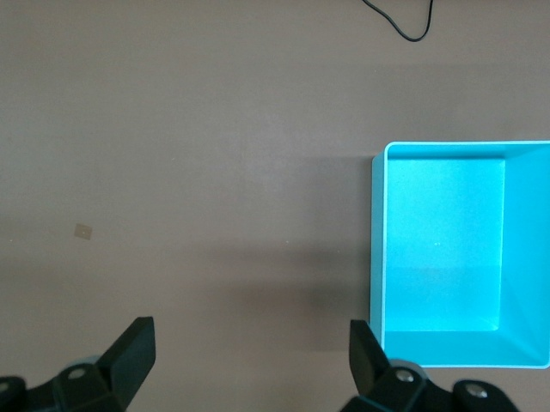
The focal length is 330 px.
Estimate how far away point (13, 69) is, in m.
0.562
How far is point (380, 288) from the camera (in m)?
0.483
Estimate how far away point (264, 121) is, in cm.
55.7
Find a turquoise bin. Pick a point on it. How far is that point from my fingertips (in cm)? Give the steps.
Where the fingertips would meet: pixel (255, 328), depth ≈ 16.4 cm
Turquoise bin: pixel (461, 268), depth ≈ 56.1 cm
Ahead = object depth - fingertip depth = 56.1 - 16.4 = 39.7 cm
Right of the fingertips ≈ 32.3 cm
Down from the fingertips ≈ 4.4 cm
Distance = √(ahead² + right² + down²) = √(39.7² + 32.3² + 4.4²) = 51.4 cm
